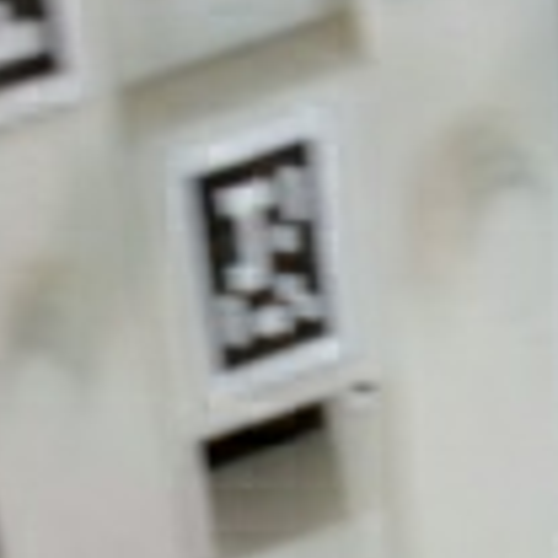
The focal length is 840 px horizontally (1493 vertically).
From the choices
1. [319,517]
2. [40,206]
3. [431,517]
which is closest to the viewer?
[40,206]

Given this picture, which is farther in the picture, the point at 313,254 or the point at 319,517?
the point at 319,517

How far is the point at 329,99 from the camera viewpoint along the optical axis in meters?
0.17

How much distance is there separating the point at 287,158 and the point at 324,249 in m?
0.01

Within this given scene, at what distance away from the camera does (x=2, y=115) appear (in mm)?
161

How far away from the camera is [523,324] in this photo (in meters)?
0.18

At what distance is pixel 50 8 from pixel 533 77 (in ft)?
0.31

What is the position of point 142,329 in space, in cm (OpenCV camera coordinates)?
(-2.8, 0.6, 17.2)

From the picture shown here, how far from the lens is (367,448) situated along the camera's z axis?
23.9cm

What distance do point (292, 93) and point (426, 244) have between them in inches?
1.31

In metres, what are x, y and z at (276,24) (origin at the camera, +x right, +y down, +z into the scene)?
(-0.001, -0.029, 0.174)

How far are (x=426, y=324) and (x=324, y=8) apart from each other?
4.3 cm

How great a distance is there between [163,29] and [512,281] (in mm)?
78

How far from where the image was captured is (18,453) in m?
0.17

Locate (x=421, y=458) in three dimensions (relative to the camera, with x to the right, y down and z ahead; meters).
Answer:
(0.031, 0.022, 0.187)

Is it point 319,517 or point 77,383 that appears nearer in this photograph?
point 77,383

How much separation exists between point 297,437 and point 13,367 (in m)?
0.10

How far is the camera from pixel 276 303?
0.18m

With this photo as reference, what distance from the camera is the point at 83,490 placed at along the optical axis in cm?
17.7

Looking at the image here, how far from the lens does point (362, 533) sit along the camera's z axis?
235 mm

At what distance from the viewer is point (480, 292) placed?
0.18 metres

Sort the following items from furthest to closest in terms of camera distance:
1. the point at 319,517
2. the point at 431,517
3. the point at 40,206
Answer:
the point at 319,517 > the point at 431,517 > the point at 40,206
